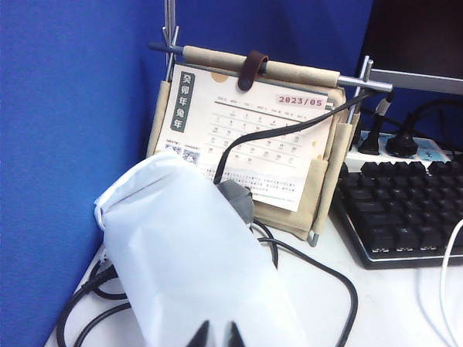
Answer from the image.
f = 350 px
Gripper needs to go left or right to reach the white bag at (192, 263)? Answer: For the white bag at (192, 263), it's left.
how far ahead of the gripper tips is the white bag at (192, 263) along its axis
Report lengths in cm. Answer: 11.3 cm more.
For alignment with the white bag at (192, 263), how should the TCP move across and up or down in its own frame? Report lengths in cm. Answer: It's 3.2 cm to the left and 7.7 cm down.
